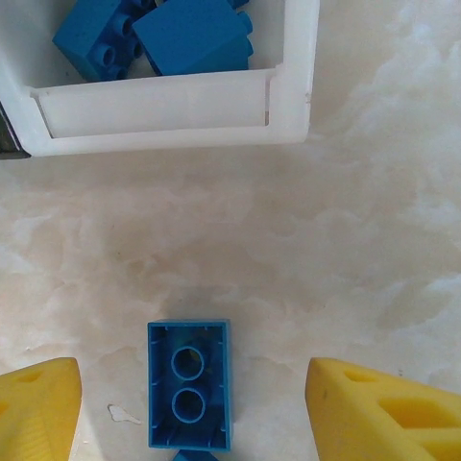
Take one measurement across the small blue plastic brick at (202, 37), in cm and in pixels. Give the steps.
Physical size ≈ 4.5 cm
Endpoints: (137, 37), (246, 37)
Apparent size = 246 - 137 = 109 px
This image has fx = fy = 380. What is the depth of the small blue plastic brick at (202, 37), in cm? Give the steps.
Distance from the camera = focal length · physical size / apparent size = 380 · 4.5 / 109 = 15.7 cm
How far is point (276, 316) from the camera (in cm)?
16.6
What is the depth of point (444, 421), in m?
0.07
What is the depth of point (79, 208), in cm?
19.1
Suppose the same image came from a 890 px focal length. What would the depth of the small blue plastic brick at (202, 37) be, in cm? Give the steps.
Distance from the camera = focal length · physical size / apparent size = 890 · 4.5 / 109 = 36.7 cm
